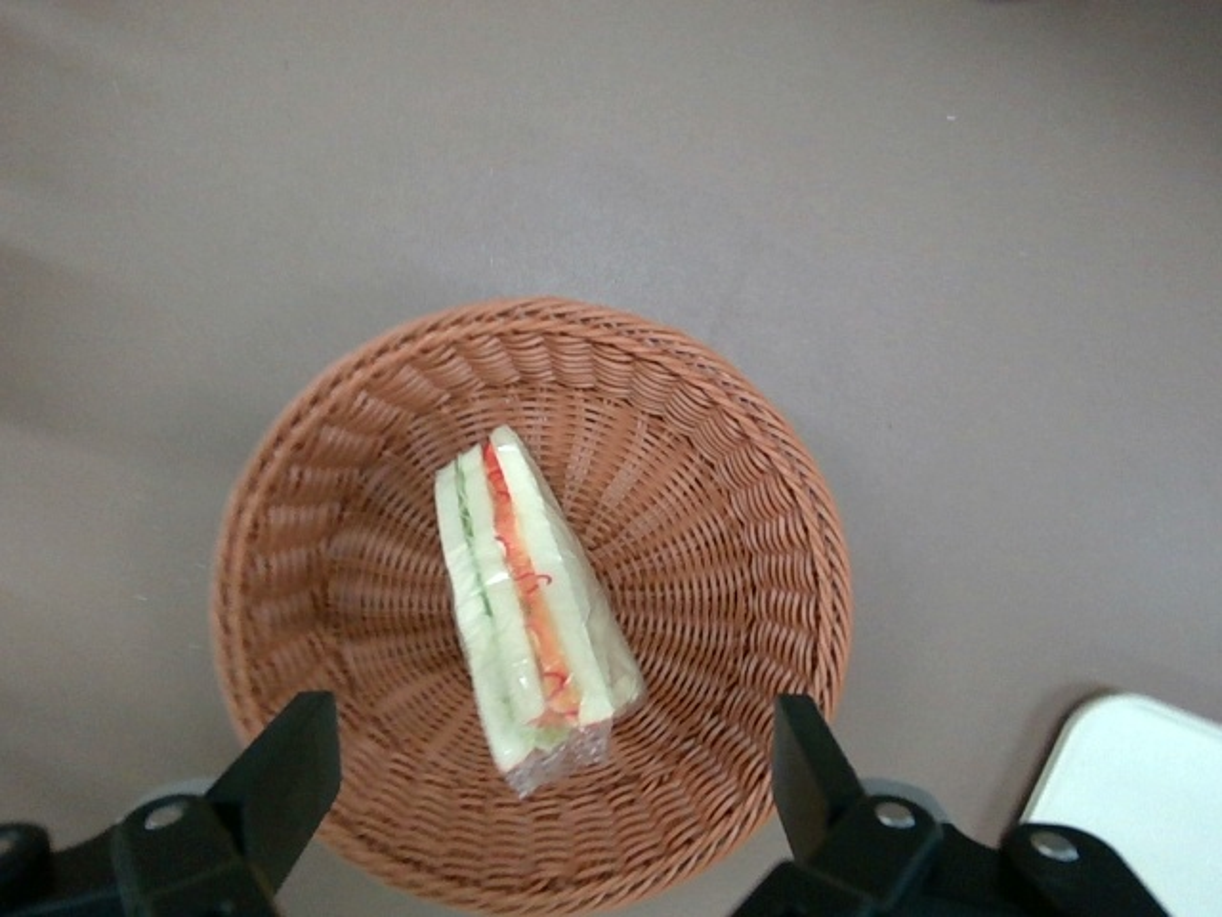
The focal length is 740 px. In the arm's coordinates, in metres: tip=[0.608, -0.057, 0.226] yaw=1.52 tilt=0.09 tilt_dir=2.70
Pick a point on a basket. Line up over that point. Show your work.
Basket: at (745, 497)
Where the gripper would land: (572, 570)
Offset right in the image ≈ 0.085 m
Offset up in the image ≈ 0.021 m
Image right, in the arm's axes = (cos(yaw), sin(yaw)) = (cos(1.52), sin(1.52)) = (0.051, 0.999)
Image up, in the arm's axes = (-sin(yaw), cos(yaw)) = (-0.999, 0.051)
Move = offset right × image right + offset up × image up = 0.085 × (0.051, 0.999) + 0.021 × (-0.999, 0.051) = (-0.017, 0.086) m
New position = tip + move = (0.608, -0.057) + (-0.017, 0.086) = (0.591, 0.029) m
Length of the move = √((-0.017)² + 0.086²) = 0.088 m
Lined up before the move (within 0.02 m)? 0.088 ≥ 0.02, so no
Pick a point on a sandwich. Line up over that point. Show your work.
Sandwich: at (526, 612)
Where the gripper would land: (572, 570)
Offset right in the image ≈ -0.018 m
Offset up in the image ≈ -0.014 m
Image right, in the arm's axes = (cos(yaw), sin(yaw)) = (cos(1.52), sin(1.52)) = (0.051, 0.999)
Image up, in the arm's axes = (-sin(yaw), cos(yaw)) = (-0.999, 0.051)
Move = offset right × image right + offset up × image up = -0.018 × (0.051, 0.999) + (-0.014) × (-0.999, 0.051) = (0.013, -0.019) m
New position = tip + move = (0.608, -0.057) + (0.013, -0.019) = (0.621, -0.076) m
Length of the move = √(0.013² + (-0.019)²) = 0.023 m
Lined up before the move (within 0.02 m)? 0.023 ≥ 0.02, so no
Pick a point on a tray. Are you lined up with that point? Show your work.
Tray: at (1137, 784)
Where the gripper would land: (572, 570)
Offset right in the image ≈ 0.314 m
Offset up in the image ≈ -0.147 m
Image right, in the arm's axes = (cos(yaw), sin(yaw)) = (cos(1.52), sin(1.52)) = (0.051, 0.999)
Image up, in the arm's axes = (-sin(yaw), cos(yaw)) = (-0.999, 0.051)
Move = offset right × image right + offset up × image up = 0.314 × (0.051, 0.999) + (-0.147) × (-0.999, 0.051) = (0.163, 0.306) m
New position = tip + move = (0.608, -0.057) + (0.163, 0.306) = (0.771, 0.249) m
Length of the move = √(0.163² + 0.306²) = 0.347 m
Lined up (within 0.02 m)? 0.347 ≥ 0.02, so no
